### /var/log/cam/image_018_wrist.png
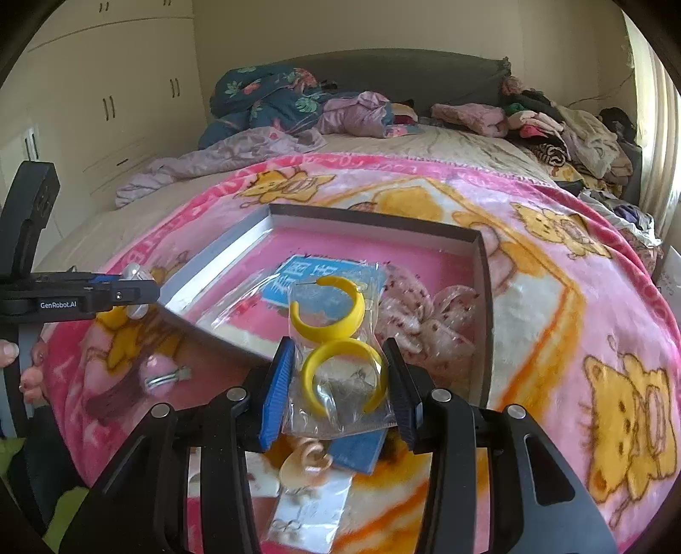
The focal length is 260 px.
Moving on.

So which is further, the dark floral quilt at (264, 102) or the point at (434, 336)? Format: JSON {"value": "dark floral quilt at (264, 102)"}
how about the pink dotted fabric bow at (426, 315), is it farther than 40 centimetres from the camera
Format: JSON {"value": false}
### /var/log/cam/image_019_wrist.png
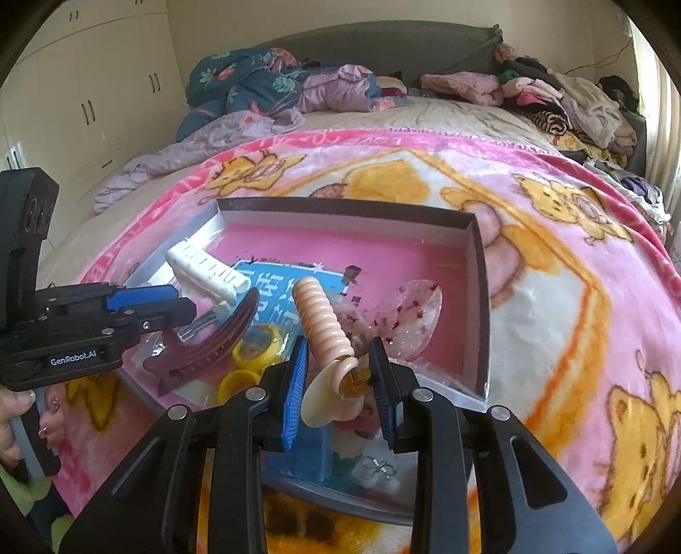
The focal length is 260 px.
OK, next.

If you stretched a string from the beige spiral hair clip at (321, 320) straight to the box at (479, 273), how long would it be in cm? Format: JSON {"value_cm": 11.7}
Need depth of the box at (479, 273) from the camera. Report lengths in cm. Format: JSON {"value_cm": 16.4}
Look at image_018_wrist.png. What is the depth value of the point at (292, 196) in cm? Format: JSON {"value_cm": 48.3}
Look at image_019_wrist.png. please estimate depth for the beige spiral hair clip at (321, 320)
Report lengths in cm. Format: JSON {"value_cm": 12.1}
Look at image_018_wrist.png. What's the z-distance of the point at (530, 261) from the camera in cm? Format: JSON {"value_cm": 28.4}
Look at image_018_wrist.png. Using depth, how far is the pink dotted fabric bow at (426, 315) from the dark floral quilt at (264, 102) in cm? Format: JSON {"value_cm": 134.0}
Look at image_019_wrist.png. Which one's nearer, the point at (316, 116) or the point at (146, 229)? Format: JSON {"value": "point at (146, 229)"}
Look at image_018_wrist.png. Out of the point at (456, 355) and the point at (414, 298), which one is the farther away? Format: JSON {"value": "point at (414, 298)"}
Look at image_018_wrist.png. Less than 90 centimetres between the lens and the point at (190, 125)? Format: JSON {"value": false}
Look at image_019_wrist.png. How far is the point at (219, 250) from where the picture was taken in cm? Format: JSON {"value_cm": 27.7}
